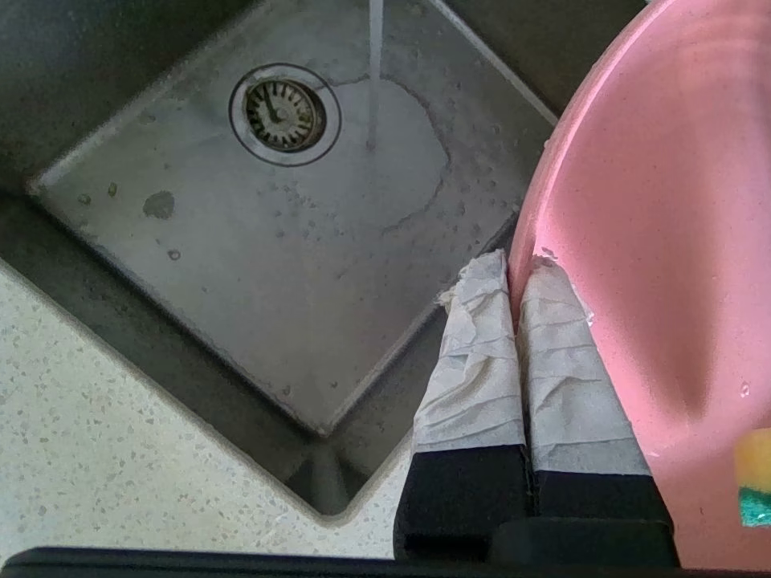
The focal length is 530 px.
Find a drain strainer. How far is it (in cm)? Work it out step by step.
Pixel: (285, 111)
Edge pixels: (229, 105), (339, 124)
Size in pixels = √((339 - 229)² + (124 - 105)²) = 112 px
Real size ≈ 11.8 cm
Distance = focal length · real size / size in pixels = 530 · 11.8 / 112 = 55.8 cm
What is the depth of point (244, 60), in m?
0.580
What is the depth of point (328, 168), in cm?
58.8
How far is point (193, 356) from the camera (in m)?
0.483
